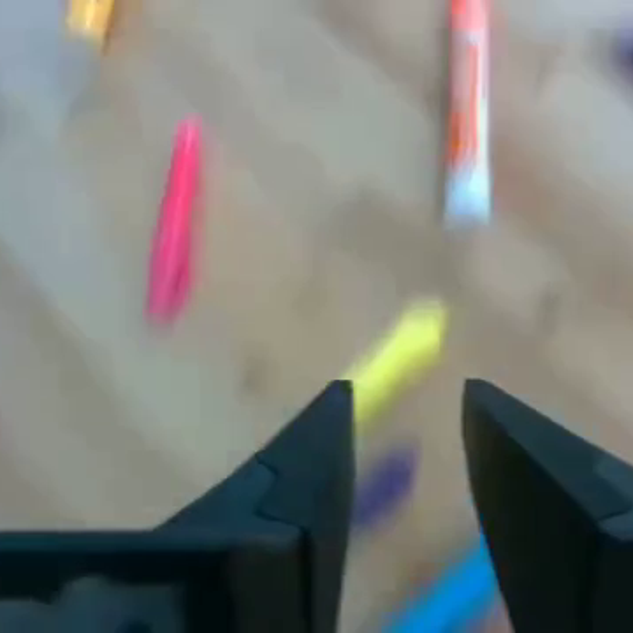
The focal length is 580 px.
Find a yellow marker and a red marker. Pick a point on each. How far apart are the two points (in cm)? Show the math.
Yellow marker: at (405, 354), depth ≈ 22.1 cm
Red marker: at (169, 264), depth ≈ 24.0 cm
Gap in the image plane ≈ 10.4 cm
Depth gap = 24.0 - 22.1 = 1.9 cm
Distance = √(gap in the image plane² + depth gap²) = √(10.4² + 1.9²) = 10.6 cm
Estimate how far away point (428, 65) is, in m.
0.263
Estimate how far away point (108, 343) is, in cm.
23.7
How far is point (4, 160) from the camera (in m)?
0.263
